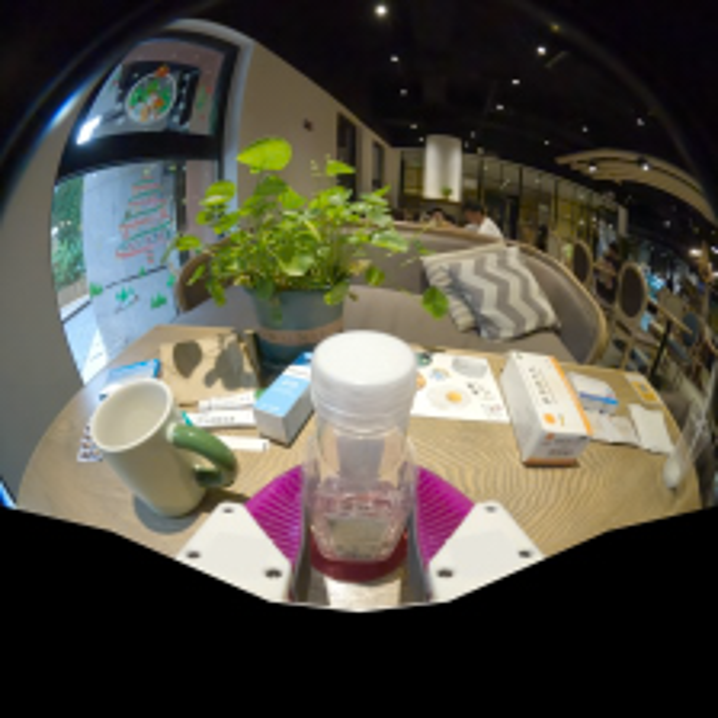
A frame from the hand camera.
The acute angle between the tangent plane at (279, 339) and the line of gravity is 0°.
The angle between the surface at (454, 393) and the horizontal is 2°.
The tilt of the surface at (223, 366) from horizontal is 25°.
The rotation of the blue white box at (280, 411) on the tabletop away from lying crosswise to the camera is 69°.
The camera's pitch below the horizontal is 32°.
